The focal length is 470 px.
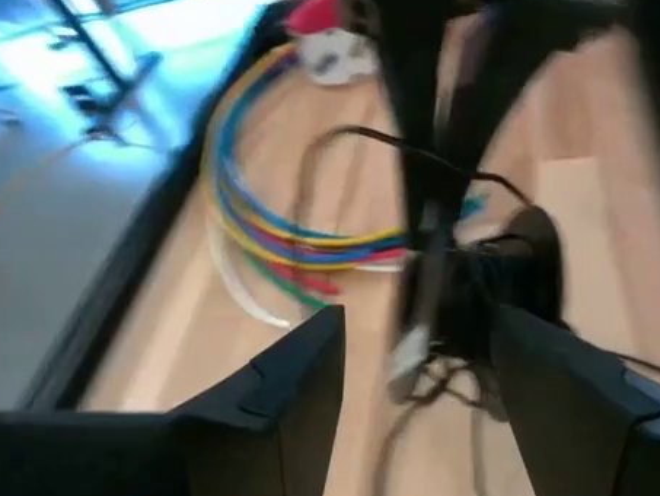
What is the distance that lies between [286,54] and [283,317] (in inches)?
12.08

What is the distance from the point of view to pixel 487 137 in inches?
5.24

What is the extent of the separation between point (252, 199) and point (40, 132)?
9.399 feet

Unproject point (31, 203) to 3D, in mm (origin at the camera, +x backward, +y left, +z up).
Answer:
(-2218, 1347, 201)

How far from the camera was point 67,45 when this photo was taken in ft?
10.879

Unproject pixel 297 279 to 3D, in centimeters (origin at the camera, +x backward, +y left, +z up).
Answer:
(-30.4, 2.0, -2.0)

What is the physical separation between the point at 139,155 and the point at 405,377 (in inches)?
90.45

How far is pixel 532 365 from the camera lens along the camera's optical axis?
0.257 feet

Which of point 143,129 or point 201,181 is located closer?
point 201,181

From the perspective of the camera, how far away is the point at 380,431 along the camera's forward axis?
0.227 m

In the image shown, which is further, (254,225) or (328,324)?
(254,225)

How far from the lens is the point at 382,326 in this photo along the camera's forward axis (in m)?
0.264

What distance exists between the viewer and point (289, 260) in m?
0.310

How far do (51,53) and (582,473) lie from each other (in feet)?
13.380

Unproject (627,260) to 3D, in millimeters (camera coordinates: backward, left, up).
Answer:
(-238, -158, -7)

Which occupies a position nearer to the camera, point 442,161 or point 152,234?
point 442,161

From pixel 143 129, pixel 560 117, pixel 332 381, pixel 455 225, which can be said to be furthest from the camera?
pixel 143 129

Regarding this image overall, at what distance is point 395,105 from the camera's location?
0.432 feet

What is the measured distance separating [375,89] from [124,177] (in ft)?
6.401

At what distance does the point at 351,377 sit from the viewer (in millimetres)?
251

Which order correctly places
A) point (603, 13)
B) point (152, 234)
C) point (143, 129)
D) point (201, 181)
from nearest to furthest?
point (603, 13), point (152, 234), point (201, 181), point (143, 129)

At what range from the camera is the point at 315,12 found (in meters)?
0.442

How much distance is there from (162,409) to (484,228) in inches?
8.55
